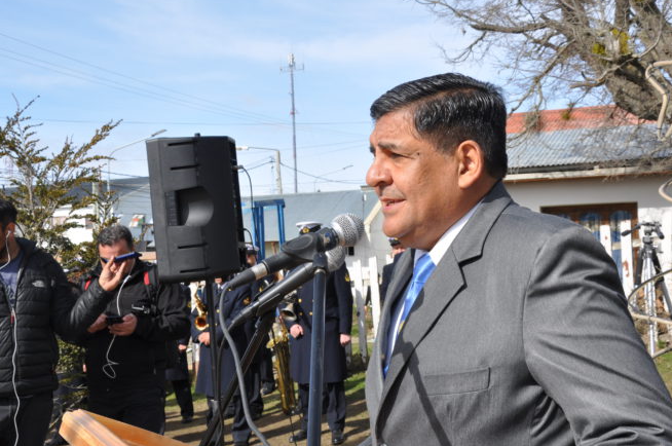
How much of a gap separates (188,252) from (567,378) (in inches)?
97.6

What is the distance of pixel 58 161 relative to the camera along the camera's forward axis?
7568mm

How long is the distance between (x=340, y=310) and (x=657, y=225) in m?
4.74

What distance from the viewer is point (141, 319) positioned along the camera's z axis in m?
4.94

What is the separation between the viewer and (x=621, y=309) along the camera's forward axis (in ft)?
4.49

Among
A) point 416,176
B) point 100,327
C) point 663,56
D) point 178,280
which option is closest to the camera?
point 416,176

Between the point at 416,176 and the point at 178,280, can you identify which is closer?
the point at 416,176

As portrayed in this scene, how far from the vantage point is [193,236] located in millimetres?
3508

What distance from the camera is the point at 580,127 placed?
1822 centimetres

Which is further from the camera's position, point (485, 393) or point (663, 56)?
point (663, 56)

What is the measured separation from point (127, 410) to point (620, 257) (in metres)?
11.1

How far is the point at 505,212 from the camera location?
167cm

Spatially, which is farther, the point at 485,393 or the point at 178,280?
the point at 178,280

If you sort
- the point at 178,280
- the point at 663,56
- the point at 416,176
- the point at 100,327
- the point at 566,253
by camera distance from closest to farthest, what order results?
the point at 566,253 → the point at 416,176 → the point at 178,280 → the point at 100,327 → the point at 663,56

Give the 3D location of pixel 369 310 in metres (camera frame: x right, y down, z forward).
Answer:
(0.85, 2.23, 17.46)

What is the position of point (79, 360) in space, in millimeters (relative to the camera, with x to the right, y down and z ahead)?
(-2783, 1489, 7477)

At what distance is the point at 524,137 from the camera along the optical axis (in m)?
13.3

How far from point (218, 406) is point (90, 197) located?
5.92 metres

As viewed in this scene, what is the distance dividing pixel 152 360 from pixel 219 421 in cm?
256

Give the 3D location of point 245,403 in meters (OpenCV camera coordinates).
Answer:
(-0.24, 0.48, 1.84)

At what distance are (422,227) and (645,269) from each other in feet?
29.3

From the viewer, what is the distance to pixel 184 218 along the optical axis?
356cm

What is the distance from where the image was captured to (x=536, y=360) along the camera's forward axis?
1385mm
